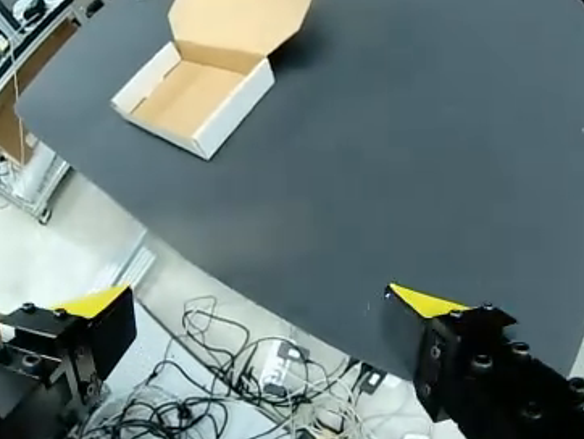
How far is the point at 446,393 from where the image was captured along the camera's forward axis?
7.2 centimetres

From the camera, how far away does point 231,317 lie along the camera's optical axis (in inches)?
42.79

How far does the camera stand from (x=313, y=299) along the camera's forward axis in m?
0.30

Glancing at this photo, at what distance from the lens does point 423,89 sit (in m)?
0.36

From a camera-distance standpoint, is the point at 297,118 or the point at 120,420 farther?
the point at 120,420

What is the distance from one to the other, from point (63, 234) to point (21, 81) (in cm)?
80.1

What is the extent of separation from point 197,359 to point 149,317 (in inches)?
8.76

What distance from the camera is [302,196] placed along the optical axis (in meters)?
0.34

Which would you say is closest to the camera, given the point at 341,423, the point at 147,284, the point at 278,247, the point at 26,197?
the point at 278,247

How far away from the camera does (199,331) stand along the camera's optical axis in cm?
108.4

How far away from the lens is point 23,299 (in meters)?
1.31

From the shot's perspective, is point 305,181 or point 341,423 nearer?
point 305,181

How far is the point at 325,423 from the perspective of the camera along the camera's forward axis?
854 millimetres

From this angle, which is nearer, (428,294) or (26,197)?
(428,294)

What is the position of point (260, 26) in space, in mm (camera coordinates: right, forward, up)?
(-37, 387, 248)

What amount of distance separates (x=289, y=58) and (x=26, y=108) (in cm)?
66.3

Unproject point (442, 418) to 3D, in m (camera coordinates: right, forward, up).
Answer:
(0.040, 0.072, -0.053)

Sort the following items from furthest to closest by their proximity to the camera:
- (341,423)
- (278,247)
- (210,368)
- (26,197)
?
(26,197) > (210,368) > (341,423) > (278,247)

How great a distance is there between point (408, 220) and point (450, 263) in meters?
0.06

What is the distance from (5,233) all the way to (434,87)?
2.28 metres

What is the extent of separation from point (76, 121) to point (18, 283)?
1472mm

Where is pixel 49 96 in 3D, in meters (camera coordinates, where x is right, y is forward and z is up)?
(-0.550, 0.590, 0.266)

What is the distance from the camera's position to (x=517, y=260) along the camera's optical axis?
10.25 inches
